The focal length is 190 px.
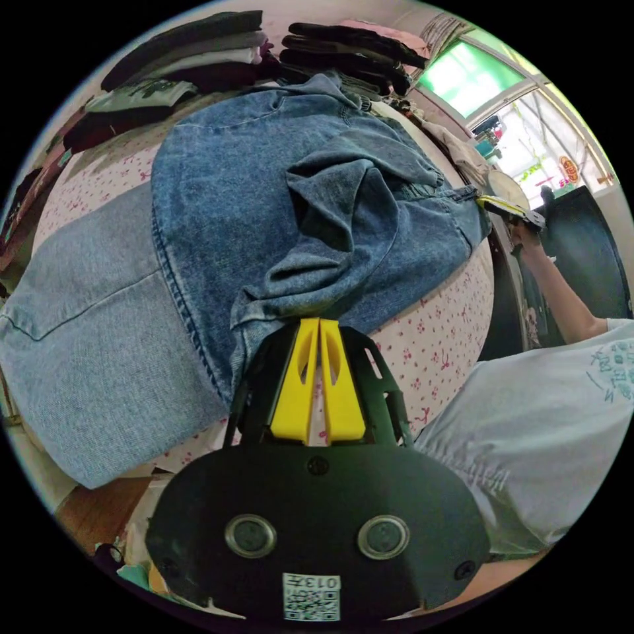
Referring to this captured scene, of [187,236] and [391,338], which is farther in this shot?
[391,338]

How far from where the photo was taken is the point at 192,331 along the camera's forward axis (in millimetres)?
126

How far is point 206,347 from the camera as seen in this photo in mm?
128

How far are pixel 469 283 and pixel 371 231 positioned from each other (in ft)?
0.93

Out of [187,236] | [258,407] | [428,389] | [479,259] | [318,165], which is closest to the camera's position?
[258,407]

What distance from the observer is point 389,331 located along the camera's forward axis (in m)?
0.21

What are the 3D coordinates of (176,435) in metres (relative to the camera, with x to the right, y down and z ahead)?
(-0.093, 0.073, 0.084)

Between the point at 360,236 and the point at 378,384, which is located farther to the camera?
the point at 360,236

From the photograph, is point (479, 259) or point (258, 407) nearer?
point (258, 407)

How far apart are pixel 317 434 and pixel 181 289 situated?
182mm

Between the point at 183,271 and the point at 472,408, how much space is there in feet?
1.35

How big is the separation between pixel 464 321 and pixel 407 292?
0.18 metres

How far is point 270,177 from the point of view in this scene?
166 mm

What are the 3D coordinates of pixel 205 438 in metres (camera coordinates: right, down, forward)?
(-0.103, 0.105, 0.128)

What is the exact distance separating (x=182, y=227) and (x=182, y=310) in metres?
0.07

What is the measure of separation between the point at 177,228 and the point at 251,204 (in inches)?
2.96

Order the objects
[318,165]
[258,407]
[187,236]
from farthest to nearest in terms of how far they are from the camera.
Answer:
[318,165] > [187,236] > [258,407]

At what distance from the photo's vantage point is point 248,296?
13.9cm

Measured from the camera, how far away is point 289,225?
171mm

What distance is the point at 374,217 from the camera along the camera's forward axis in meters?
0.18

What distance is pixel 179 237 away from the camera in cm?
12.5

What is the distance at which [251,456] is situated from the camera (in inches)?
1.84

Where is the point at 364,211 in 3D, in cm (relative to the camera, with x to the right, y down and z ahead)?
(4.9, -12.0, 17.8)
